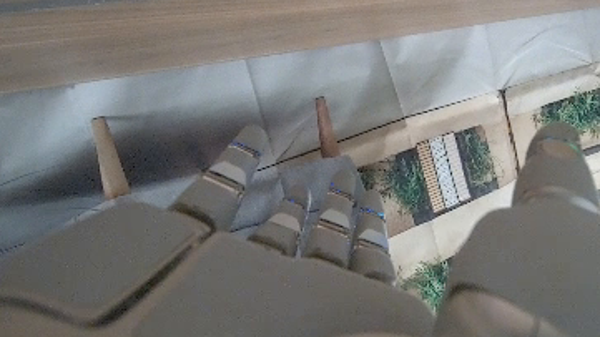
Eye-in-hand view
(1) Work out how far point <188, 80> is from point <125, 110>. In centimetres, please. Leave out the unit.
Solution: 10.2
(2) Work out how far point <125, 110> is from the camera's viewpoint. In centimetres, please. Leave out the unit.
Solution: 65.8
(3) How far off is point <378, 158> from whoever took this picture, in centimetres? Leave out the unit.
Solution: 64.4
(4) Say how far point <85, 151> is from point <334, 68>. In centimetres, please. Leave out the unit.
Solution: 40.6
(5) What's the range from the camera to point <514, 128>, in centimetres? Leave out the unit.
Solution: 70.5
